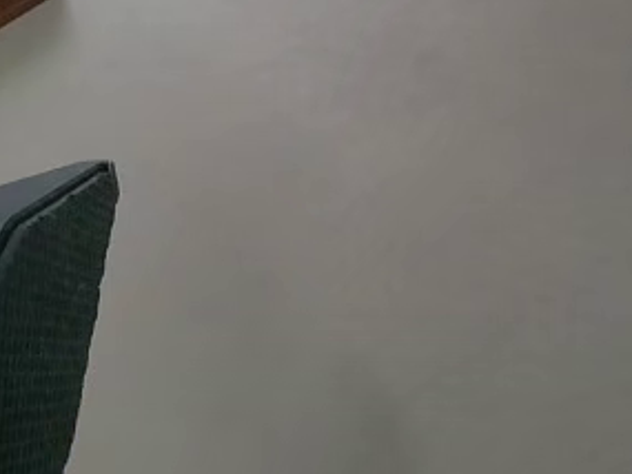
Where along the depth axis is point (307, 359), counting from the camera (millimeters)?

164mm

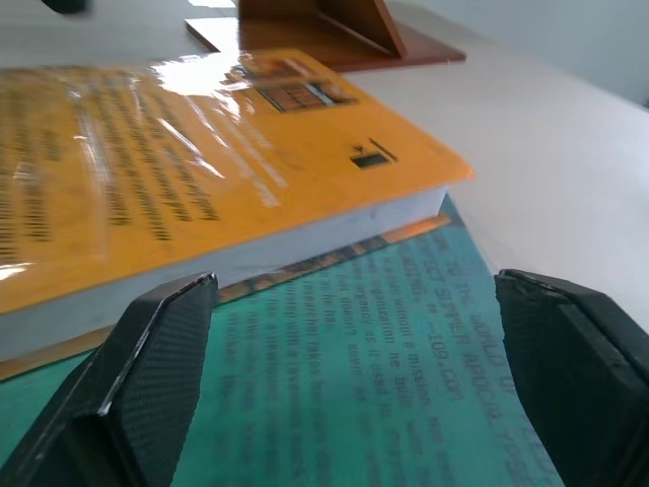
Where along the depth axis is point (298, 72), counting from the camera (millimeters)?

254mm

